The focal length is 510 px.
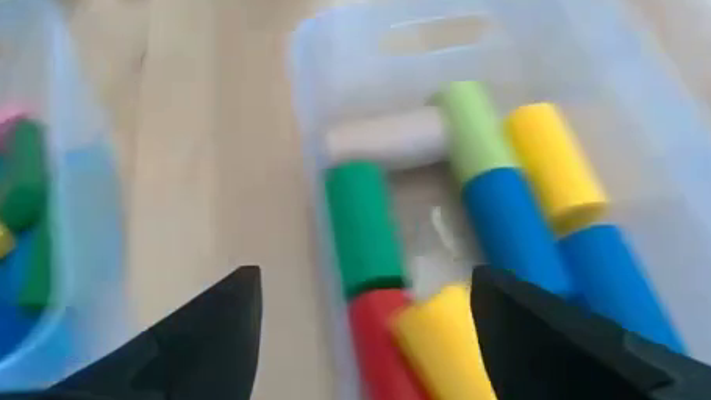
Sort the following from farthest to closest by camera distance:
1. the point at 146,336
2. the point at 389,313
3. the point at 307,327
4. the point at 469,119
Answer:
the point at 469,119 → the point at 307,327 → the point at 389,313 → the point at 146,336

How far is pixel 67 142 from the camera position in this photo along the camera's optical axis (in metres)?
0.20

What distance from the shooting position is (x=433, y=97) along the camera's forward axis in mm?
273

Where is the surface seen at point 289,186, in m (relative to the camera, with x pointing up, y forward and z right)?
(0.007, 0.278, -0.037)

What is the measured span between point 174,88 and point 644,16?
0.31m

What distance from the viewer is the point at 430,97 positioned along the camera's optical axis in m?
0.27

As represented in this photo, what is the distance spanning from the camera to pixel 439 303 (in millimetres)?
174

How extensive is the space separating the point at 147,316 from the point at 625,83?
30.1 centimetres

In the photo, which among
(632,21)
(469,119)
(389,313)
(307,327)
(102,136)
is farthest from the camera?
(632,21)

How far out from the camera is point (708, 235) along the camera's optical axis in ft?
0.85

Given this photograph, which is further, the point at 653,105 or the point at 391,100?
the point at 653,105

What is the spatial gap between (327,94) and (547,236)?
124 millimetres

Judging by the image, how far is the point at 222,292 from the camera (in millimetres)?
89

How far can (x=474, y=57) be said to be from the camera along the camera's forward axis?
0.860ft

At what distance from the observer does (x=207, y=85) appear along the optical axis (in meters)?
0.33

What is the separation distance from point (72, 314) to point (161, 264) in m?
0.09

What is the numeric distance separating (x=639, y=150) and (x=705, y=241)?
0.06 m

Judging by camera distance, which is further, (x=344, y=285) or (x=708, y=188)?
(x=708, y=188)

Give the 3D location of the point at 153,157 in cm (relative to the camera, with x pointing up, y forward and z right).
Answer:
(2.5, 29.3, -11.9)

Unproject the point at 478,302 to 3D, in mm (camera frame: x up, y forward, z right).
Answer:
(-20, 102, 24)

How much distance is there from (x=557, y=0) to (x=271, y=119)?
0.16 meters

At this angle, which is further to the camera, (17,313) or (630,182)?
(630,182)

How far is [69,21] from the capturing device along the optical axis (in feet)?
1.22
